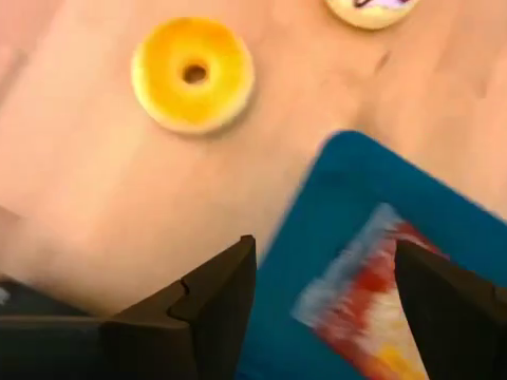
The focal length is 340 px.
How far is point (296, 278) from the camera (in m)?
0.259
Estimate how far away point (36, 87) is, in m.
0.247
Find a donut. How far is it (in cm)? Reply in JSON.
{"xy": [191, 58], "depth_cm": 23.9}
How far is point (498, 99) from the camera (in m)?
0.292
